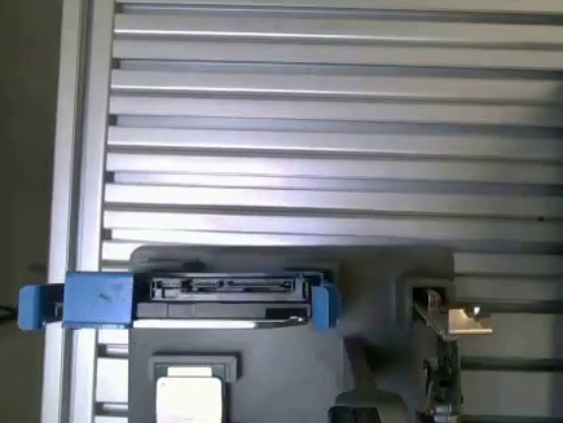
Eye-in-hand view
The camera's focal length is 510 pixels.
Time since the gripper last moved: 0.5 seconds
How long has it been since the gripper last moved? 0.5 seconds
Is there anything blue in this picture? Yes, there is.
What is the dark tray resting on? The dark tray is resting on a ridged silver metal surface.
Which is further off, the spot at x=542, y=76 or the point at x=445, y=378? The spot at x=542, y=76.
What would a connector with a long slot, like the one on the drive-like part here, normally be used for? Plugging in a cable or board
